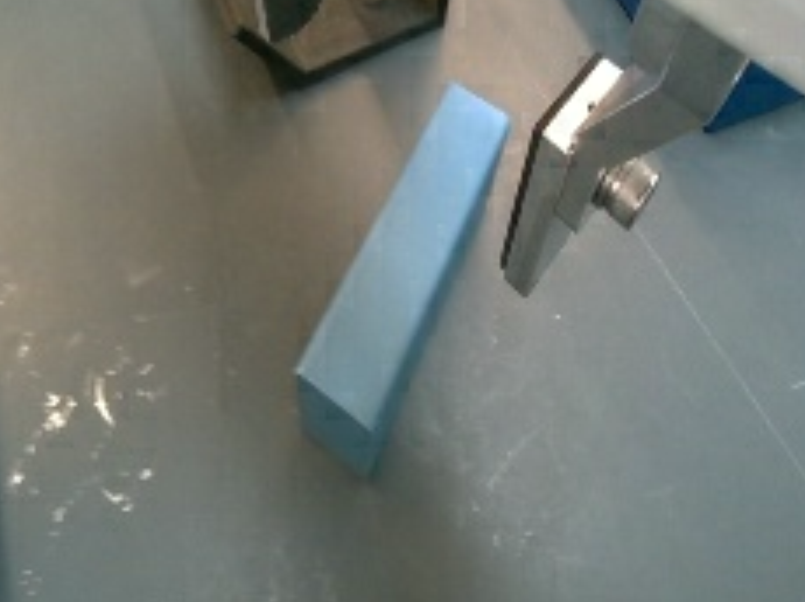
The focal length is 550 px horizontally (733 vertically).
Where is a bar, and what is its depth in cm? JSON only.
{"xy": [407, 278], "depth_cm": 16.6}
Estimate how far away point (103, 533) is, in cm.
16.8
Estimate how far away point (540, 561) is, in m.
0.17
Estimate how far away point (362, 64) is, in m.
0.26
